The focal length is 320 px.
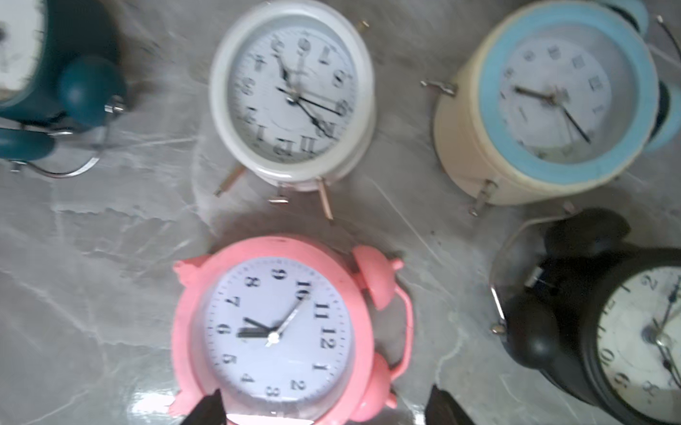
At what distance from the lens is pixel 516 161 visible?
0.494 ft

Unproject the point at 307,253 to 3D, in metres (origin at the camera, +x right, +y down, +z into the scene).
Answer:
(-0.017, 0.020, 0.162)

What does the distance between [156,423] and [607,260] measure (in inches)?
10.75

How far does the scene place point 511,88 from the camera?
0.164 meters

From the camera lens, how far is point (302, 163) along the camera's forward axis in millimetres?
159

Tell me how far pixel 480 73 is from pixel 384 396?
0.537 feet

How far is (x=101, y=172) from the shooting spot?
201 mm

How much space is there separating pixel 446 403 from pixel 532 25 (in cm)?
15.5

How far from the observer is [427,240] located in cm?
20.3

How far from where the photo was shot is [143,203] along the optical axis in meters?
0.201

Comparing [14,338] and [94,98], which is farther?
[14,338]

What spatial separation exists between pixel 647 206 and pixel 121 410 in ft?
1.139

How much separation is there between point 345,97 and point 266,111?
41 millimetres

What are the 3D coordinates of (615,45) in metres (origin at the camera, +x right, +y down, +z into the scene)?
(0.121, -0.069, 0.157)

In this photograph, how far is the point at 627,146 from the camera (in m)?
0.152

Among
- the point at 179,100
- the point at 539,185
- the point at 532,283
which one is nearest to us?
the point at 539,185

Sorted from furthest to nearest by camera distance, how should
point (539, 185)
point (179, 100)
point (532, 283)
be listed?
point (179, 100) > point (532, 283) > point (539, 185)

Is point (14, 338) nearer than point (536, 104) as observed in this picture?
No

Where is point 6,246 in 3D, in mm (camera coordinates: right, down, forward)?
(-223, 21, 198)

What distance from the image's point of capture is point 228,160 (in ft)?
0.667

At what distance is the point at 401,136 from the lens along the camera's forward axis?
0.674 ft

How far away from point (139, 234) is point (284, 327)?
0.113 m

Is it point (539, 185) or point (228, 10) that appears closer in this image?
point (539, 185)
